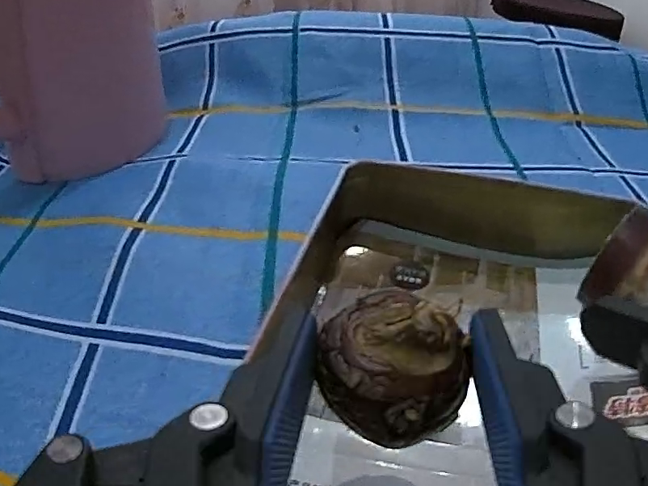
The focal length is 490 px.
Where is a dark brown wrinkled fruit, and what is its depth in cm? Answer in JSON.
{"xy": [390, 354], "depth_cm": 10.5}
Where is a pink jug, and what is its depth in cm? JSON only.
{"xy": [67, 11], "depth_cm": 24.4}
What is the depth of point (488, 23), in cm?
43.6
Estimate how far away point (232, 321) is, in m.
0.202
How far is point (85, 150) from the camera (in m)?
0.287
